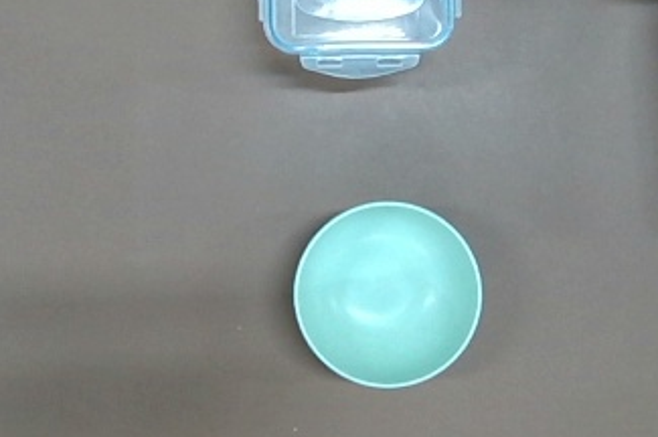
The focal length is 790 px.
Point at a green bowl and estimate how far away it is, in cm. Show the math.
Position in the image: (389, 296)
Endpoints: (294, 295), (482, 295)
Apparent size = 482 − 294 = 188 px
Real size ≈ 13.7 cm
Depth = focal length × real size / apparent size = 790 × 13.7 / 188 = 57.6 cm
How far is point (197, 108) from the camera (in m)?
0.611
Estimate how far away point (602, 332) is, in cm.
60.6
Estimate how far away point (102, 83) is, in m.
0.612
